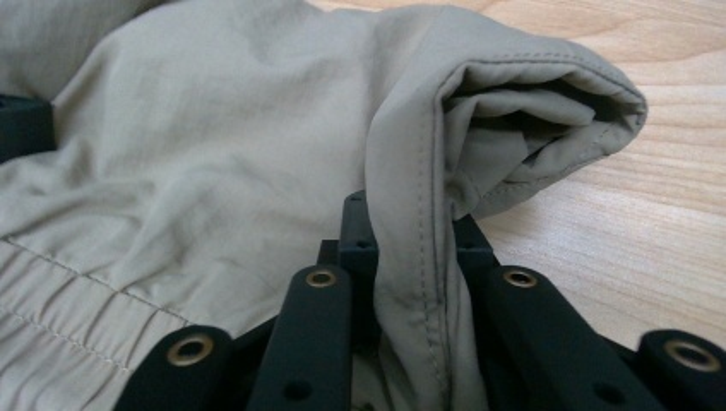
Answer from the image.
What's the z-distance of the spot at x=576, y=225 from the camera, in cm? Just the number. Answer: 11.7
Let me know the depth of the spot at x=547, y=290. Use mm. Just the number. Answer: 66
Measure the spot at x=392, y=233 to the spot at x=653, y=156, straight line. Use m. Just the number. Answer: 0.110
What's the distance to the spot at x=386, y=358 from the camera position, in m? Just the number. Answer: 0.072
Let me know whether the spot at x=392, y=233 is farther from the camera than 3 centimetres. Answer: yes
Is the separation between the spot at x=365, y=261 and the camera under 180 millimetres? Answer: yes
